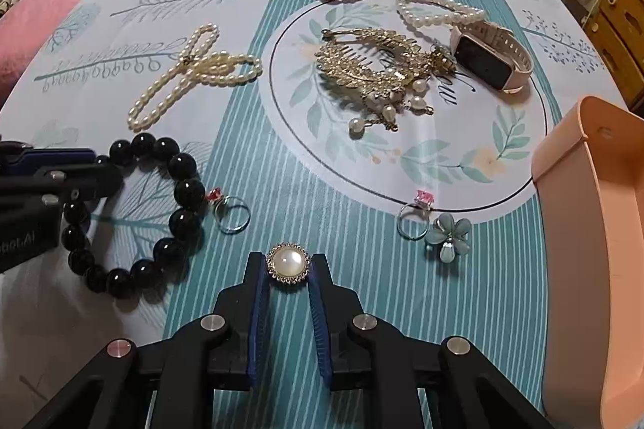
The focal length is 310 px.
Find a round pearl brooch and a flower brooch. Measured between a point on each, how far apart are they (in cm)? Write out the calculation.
Round pearl brooch: pixel (288, 264), depth ~ 12.8 cm
Flower brooch: pixel (450, 236), depth ~ 11.7 cm
Gap in the image plane ~ 7.0 cm
Depth gap = 12.8 - 11.7 = 1.1 cm
Straight-line distance = sqrt(gap in the image plane**2 + depth gap**2) = sqrt(7.0**2 + 1.1**2) = 7.1 cm
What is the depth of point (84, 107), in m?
0.192
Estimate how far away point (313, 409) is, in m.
0.105
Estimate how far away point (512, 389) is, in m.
0.046
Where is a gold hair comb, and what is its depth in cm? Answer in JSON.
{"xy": [372, 69], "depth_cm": 17.4}
